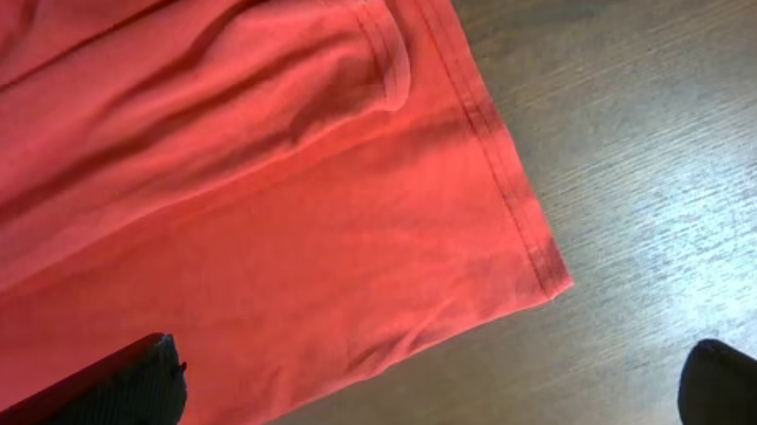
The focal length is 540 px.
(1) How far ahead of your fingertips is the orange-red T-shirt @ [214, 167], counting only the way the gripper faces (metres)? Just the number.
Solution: 0.160
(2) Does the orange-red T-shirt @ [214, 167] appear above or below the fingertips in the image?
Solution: above
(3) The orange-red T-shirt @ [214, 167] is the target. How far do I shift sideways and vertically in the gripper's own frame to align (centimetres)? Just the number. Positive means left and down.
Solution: 10.5, 3.5
